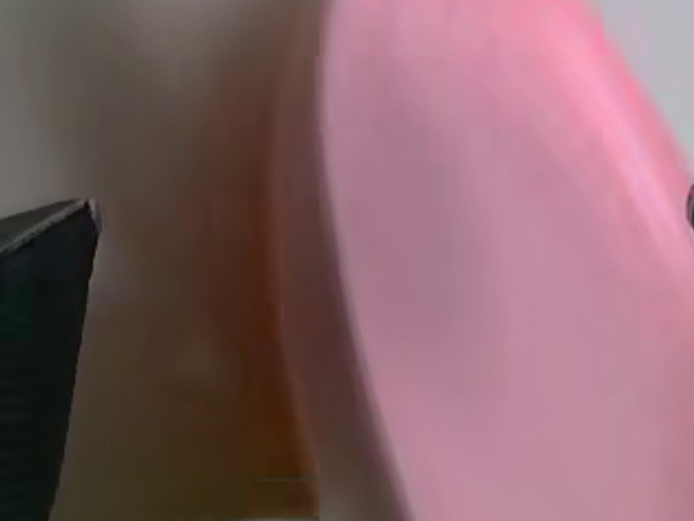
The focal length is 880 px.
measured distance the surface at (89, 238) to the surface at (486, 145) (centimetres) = 13
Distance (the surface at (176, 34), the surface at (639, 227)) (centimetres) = 16
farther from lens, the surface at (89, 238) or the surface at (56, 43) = surface at (56, 43)
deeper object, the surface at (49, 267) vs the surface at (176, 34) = surface at (176, 34)
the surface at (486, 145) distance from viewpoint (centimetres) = 21
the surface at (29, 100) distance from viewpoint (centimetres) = 14
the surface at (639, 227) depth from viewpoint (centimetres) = 26
